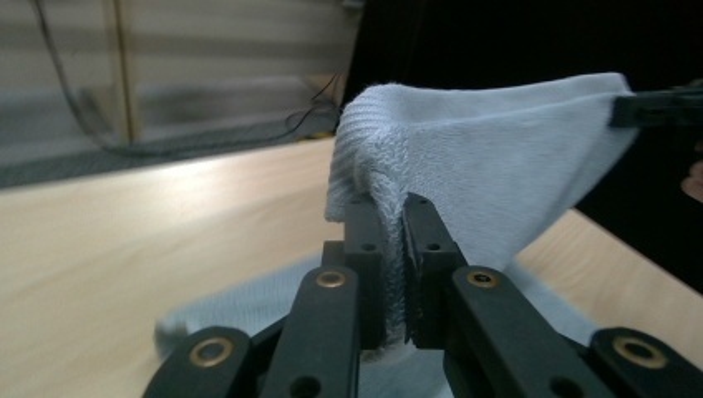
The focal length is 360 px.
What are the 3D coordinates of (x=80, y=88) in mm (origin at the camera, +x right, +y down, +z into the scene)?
(-890, -363, 1170)

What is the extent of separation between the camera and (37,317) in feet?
0.77

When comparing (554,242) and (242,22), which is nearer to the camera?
(554,242)

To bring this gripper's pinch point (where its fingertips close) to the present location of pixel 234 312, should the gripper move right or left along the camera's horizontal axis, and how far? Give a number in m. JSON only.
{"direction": "left", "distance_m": 0.100}

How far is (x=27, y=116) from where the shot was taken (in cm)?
118.7

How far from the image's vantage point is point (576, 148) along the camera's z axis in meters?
0.24

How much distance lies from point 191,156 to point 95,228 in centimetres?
126.3

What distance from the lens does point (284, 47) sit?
5.491 ft

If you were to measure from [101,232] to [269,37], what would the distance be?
148.7 cm

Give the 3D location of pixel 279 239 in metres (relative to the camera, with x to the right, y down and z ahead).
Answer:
(-0.070, 0.039, 0.348)

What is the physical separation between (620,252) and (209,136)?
154.6 centimetres

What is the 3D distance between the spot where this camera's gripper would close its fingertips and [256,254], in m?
0.24

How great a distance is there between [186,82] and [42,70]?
45.9 centimetres

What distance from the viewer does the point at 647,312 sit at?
41.8 cm

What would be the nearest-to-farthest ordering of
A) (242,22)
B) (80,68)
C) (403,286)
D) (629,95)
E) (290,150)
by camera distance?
(403,286) < (629,95) < (290,150) < (80,68) < (242,22)

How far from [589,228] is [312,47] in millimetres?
1594

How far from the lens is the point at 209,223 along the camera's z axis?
33.9 centimetres

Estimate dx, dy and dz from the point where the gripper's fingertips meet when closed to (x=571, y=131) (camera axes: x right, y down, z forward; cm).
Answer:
(14.0, -5.3, 13.0)

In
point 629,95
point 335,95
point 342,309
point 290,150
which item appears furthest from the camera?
point 335,95

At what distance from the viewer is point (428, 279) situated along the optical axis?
77 mm

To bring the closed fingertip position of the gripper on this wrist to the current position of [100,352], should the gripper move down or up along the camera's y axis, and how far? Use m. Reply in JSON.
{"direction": "down", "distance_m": 0.092}

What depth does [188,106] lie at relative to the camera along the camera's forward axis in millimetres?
1739

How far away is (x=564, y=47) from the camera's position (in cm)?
104.4

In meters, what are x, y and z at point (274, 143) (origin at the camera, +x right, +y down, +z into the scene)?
(-0.373, -0.270, 1.737)

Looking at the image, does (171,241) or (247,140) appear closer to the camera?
(171,241)

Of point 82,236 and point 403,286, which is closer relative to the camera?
point 403,286

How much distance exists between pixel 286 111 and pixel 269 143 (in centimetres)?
36.0
